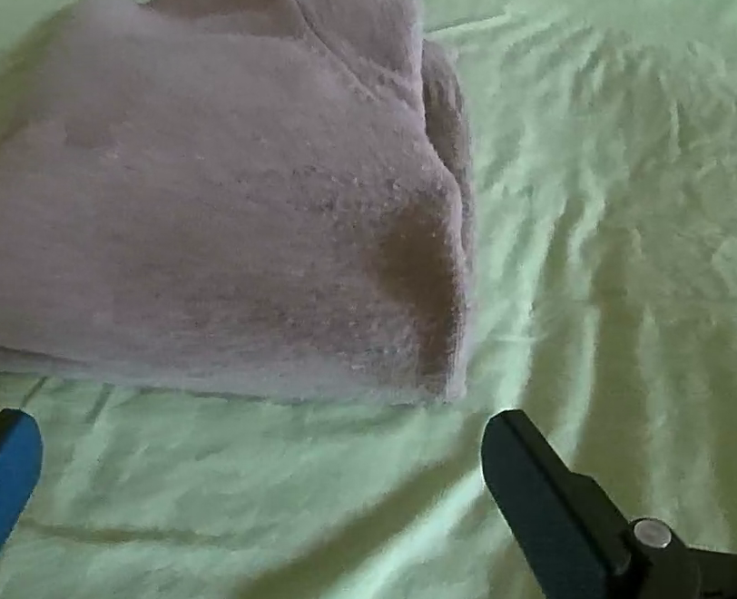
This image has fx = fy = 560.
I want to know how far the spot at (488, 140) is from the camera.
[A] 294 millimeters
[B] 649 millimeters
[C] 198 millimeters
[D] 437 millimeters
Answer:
A
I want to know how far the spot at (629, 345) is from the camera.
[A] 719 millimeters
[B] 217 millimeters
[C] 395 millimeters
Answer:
B
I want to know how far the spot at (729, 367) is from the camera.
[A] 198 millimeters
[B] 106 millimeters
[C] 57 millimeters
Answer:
A
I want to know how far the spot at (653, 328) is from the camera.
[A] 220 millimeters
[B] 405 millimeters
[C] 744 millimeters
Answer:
A
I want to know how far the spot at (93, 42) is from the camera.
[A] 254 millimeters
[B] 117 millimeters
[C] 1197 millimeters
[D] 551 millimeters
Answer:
A
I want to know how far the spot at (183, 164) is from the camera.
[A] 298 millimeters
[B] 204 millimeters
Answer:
B
